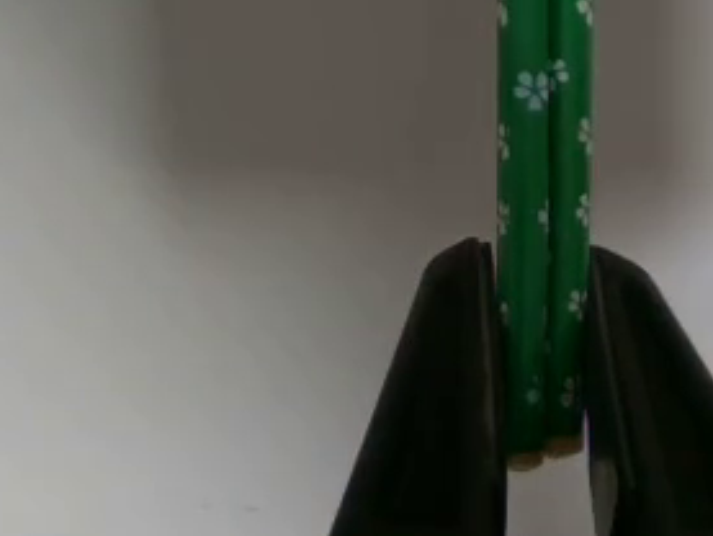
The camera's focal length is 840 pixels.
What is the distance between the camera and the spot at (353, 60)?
about 0.159 m
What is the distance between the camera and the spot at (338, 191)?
about 0.166 m
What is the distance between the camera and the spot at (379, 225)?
about 0.166 m
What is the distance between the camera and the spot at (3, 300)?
about 0.178 m
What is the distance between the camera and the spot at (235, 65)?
about 0.162 m
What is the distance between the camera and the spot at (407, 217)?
about 0.165 m
